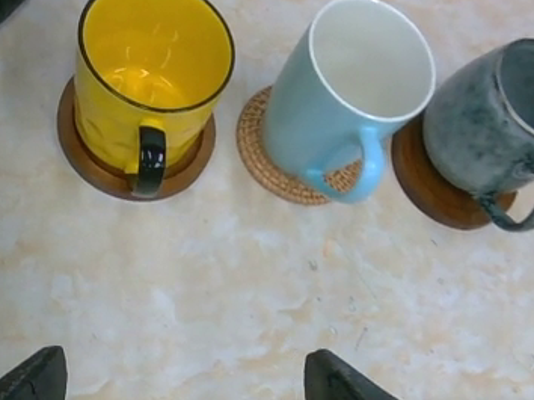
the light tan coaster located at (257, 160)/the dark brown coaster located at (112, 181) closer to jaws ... the dark brown coaster
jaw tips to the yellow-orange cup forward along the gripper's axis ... 286 mm
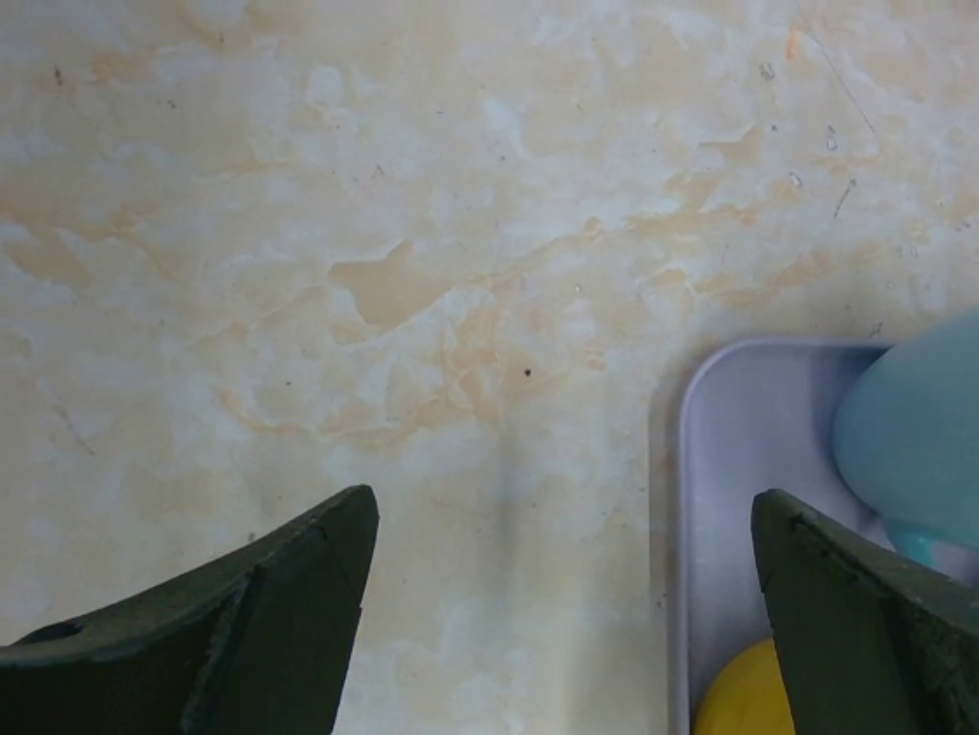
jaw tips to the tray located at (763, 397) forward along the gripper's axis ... 92 mm
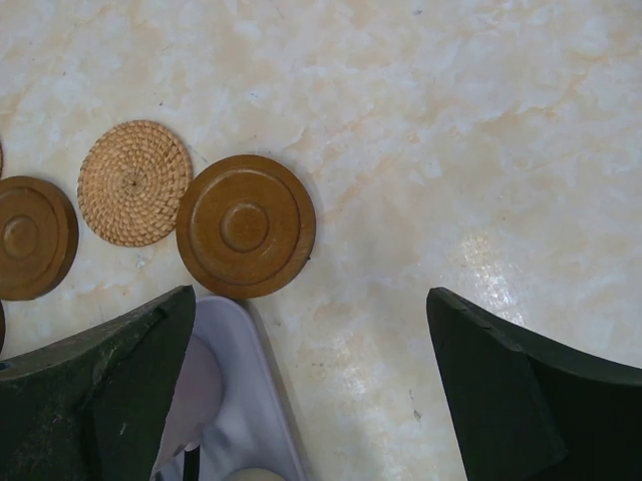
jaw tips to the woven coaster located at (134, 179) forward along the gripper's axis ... 169 mm
